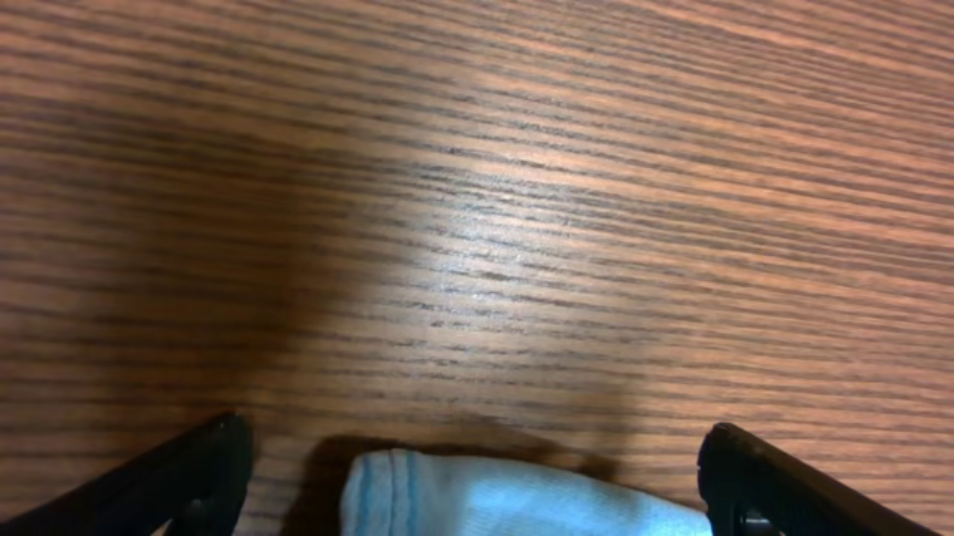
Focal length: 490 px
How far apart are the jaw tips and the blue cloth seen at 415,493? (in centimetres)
Close to 1.8 cm.
